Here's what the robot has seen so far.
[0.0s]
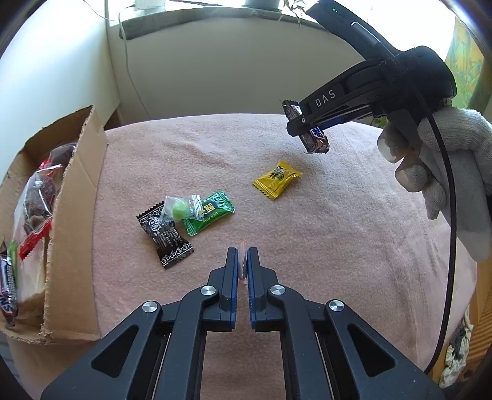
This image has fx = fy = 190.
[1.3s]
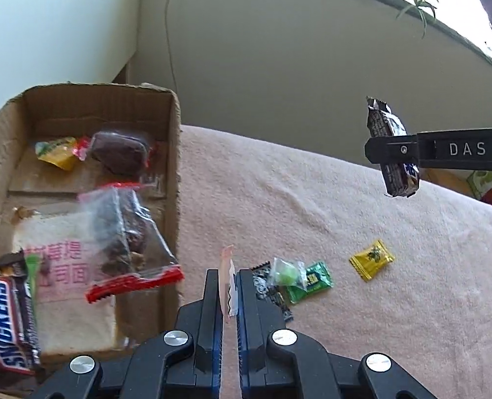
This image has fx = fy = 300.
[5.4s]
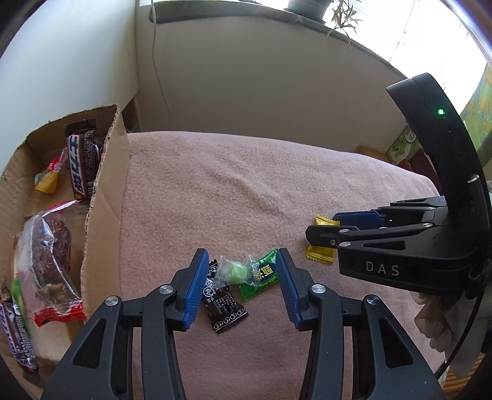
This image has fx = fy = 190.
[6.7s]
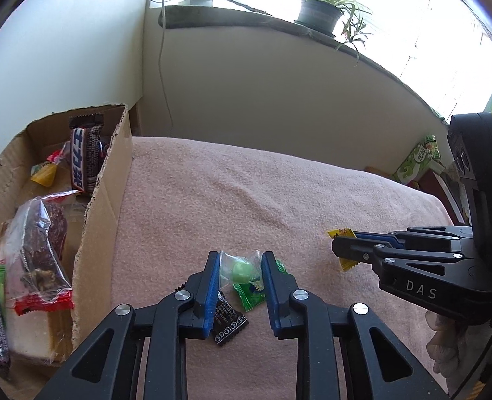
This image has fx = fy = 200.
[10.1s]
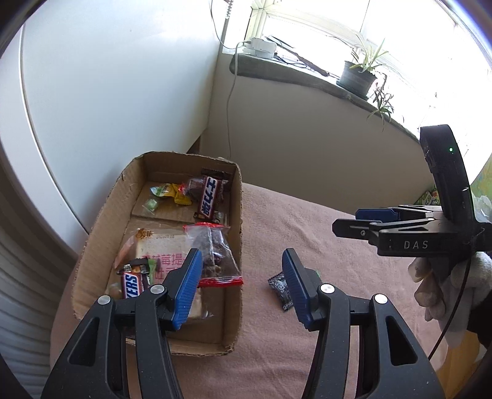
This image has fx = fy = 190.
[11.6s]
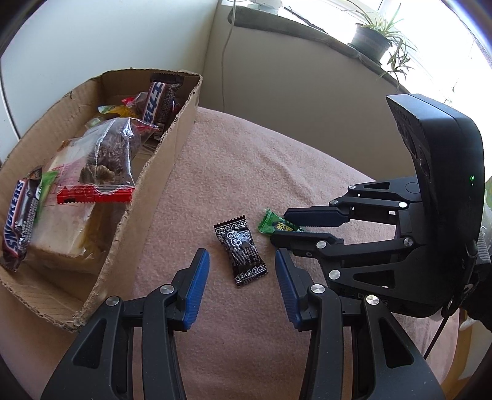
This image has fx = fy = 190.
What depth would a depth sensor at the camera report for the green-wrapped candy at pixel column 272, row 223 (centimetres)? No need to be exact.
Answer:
Around 17 cm
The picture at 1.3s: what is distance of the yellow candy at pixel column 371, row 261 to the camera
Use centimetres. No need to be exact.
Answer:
Around 27 cm
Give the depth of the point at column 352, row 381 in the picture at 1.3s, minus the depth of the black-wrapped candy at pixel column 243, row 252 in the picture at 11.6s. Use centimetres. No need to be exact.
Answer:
-8 cm
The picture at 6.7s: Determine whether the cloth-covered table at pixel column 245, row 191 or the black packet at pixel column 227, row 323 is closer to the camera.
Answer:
The black packet
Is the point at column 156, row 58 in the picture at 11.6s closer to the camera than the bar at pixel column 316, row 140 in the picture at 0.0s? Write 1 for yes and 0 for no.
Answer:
0
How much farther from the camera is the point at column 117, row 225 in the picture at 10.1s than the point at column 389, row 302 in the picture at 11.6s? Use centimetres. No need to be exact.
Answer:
15 cm
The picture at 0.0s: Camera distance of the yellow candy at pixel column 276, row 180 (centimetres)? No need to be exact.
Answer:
Around 18 cm
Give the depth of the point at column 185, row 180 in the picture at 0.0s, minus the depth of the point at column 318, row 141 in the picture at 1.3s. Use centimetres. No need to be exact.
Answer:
-66 cm
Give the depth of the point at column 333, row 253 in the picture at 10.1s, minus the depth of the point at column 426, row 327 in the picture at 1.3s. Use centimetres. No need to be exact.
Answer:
5 cm
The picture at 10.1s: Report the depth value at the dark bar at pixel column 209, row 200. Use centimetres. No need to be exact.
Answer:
Around 26 cm
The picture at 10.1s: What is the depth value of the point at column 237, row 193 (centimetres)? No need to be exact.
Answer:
Around 27 cm
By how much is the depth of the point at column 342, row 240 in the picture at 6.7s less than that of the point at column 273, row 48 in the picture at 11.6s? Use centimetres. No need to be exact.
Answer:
29 cm
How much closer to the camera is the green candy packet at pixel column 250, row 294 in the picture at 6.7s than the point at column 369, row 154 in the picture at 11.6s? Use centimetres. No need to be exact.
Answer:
49 cm
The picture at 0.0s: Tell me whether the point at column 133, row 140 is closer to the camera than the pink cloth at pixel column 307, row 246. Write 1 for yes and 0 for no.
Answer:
0
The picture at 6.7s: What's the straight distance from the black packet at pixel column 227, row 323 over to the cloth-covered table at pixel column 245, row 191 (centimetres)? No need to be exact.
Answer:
Around 12 cm
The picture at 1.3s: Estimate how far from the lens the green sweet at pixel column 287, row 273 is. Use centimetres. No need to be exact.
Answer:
Around 23 cm
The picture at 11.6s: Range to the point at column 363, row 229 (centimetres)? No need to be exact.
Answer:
Around 20 cm
